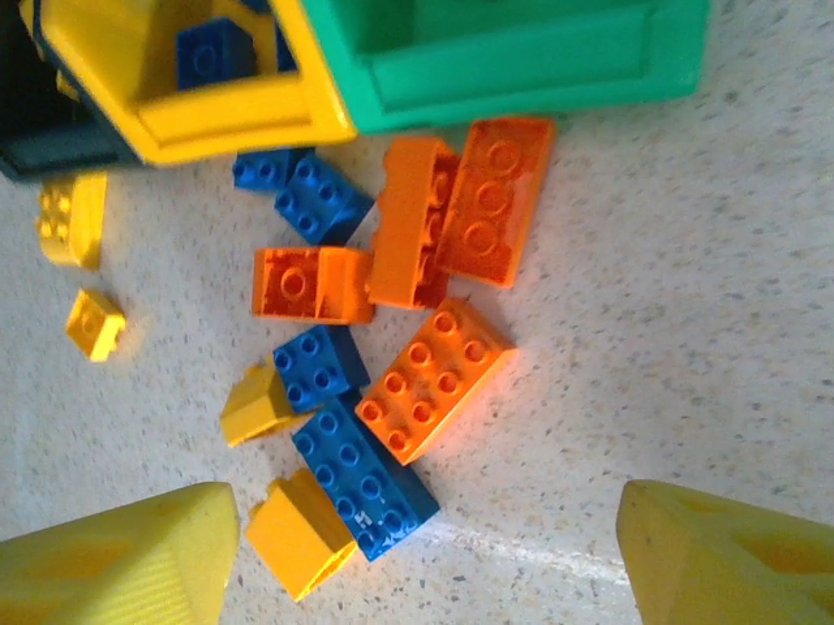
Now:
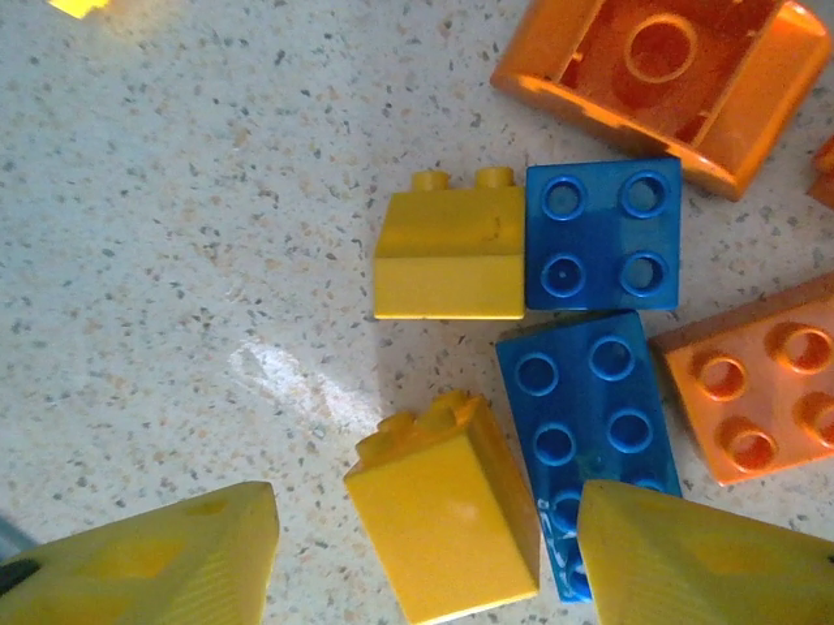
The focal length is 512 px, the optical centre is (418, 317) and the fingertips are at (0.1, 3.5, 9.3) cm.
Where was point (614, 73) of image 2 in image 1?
[281, 299]
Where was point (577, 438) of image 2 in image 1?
[331, 468]
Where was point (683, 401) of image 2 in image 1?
[367, 430]
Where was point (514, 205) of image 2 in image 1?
[268, 371]
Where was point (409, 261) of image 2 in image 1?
[232, 414]
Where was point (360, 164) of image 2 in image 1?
[231, 373]
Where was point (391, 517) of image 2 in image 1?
[267, 543]
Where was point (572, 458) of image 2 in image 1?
[334, 479]
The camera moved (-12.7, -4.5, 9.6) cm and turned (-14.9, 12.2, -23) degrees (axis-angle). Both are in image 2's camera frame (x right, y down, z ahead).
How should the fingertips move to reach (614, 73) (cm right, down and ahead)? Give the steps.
Same point in image 1: (281, 299)
Lens distortion: small
With the camera's turn undone = (281, 299) rotated by (14.9, -12.2, 23) degrees = (195, 72)
Shift in x = 195 − 614 = -419 px
Pixels from centre = 195 − 418 = -223 px
Depth = (focal length × move right − pixels from centre × move ahead) ÷ shift = (512 × (-12.7) − (-223) × 9.6) ÷ (-419) = (-6502.4 − (-2140.8)) ÷ (-419) = -4361.6 ÷ (-419) = 10.4 cm
Right of the camera = (x − centre x) × depth ÷ focal length = (614 − 418) × 10.4 ÷ 512 = 4.0 cm
Down from the camera = (y − centre y) × depth ÷ focal length = (73 − 317) × 10.4 ÷ 512 = -5.0 cm
Offset = (right, down, depth) − fingertips = (4.0, -5.0, 10.4) − (0.1, 3.5, 9.3) = (3.9, -8.5, 1.1) cm
Would closing now pinch that exact spot? no
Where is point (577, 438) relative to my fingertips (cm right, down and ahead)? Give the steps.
Same point in image 1: (331, 468)
Lens distortion: small
With the camera's turn undone = (331, 468) rotated by (14.9, -12.2, 23) degrees = (191, 270)
Shift in x = 191 − 577 = -386 px
Pixels from centre = 191 − 418 = -227 px
Depth = (focal length × move right − pixels from centre × move ahead) ÷ shift = (512 × (-12.7) − (-227) × 9.6) ÷ (-386) = (-6502.4 − (-2179.2)) ÷ (-386) = -4323.2 ÷ (-386) = 11.2 cm
Right of the camera = (x − centre x) × depth ÷ focal length = (577 − 418) × 11.2 ÷ 512 = 3.5 cm
Down from the camera = (y − centre y) × depth ÷ focal length = (438 − 317) × 11.2 ÷ 512 = 2.6 cm
Offset = (right, down, depth) − fingertips = (3.5, 2.6, 11.2) − (0.1, 3.5, 9.3) = (3.4, -0.9, 1.9) cm
Would closing now pinch that exact spot? no
